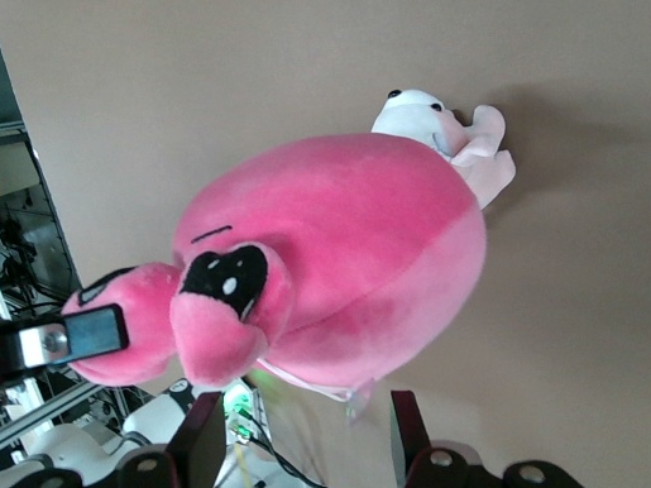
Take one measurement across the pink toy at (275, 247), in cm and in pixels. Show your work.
Physical size ≈ 9.9 cm
Endpoints: (275, 149), (275, 373)
Size in the image = 373 - 149 = 224 px
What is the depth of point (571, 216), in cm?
54.1
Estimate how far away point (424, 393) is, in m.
0.770
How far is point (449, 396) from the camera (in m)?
0.738
